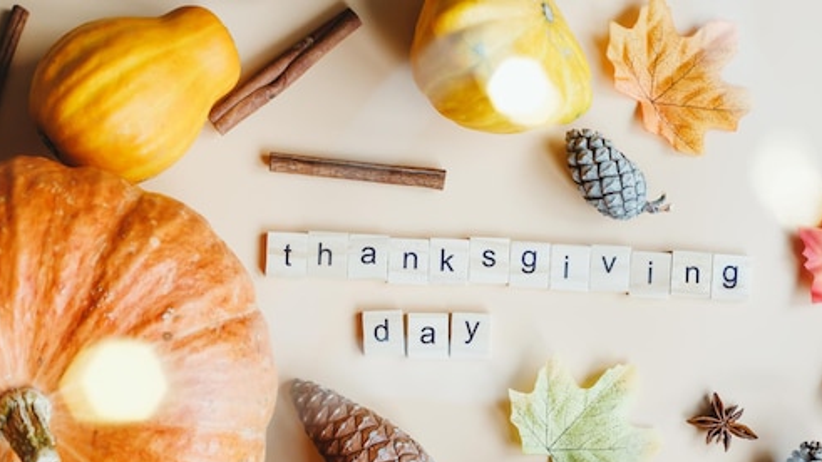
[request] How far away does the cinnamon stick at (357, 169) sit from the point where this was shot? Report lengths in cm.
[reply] 67.8
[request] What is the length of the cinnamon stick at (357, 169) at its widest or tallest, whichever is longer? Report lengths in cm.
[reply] 8.2
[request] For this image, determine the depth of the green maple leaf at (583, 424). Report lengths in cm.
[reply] 69.6
